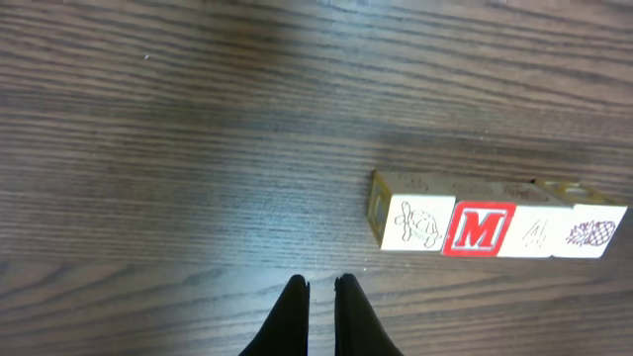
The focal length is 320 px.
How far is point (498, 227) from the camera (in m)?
0.152
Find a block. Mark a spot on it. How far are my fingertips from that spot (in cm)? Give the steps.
Where the fingertips would meet: pixel (314, 292), depth ≈ 9.5 cm
Block: pixel (596, 214), depth ≈ 15.4 cm
Forward = object depth - fingertip depth = 15.4 - 9.5 = 5.9 cm
Right of the fingertips ≈ 13.6 cm
Down from the fingertips ≈ -1.7 cm
Total distance = √(forward² + right² + down²) = √(5.9² + 13.6² + (-1.7)²) = 14.9 cm
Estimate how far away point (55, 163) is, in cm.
14.9
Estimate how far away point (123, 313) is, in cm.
18.8
